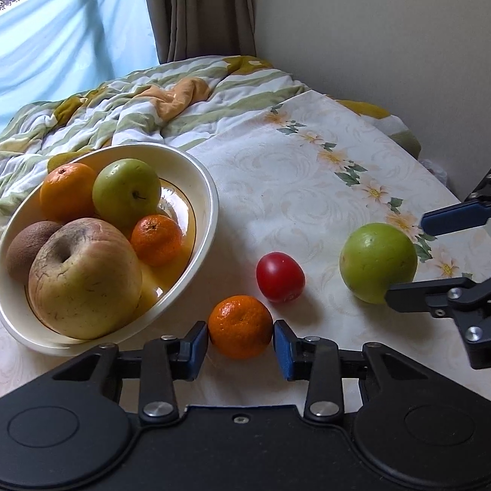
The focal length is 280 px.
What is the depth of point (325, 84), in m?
0.837
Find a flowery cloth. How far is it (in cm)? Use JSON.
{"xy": [302, 171], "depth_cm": 25.4}
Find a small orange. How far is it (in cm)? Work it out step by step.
Pixel: (240, 324)
Endpoints: (240, 295), (240, 358)
Span in the image = 358 - 295 = 63 px
True span ~ 3.4 cm
Depth = focal length * true span / span in the image = 280 * 3.4 / 63 = 15.1 cm
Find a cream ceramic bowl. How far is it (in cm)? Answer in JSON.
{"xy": [175, 166], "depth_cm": 22.6}
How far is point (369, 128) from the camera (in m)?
0.280
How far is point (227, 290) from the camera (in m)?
0.190
